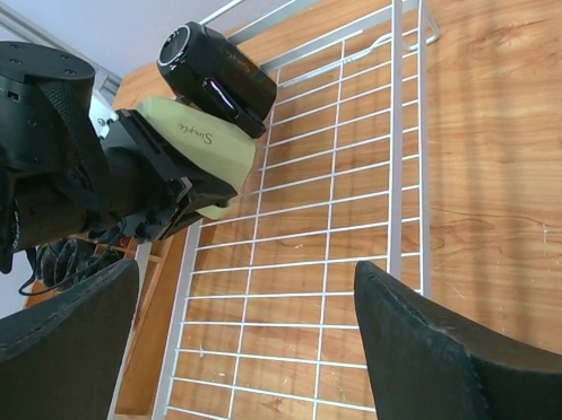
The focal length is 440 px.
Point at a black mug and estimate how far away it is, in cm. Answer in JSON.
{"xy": [216, 71], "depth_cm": 42.6}
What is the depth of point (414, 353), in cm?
9.1
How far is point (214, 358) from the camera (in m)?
0.461
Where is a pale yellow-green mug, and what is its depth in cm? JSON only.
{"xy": [205, 154], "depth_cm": 40.4}
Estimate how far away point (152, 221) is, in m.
0.354
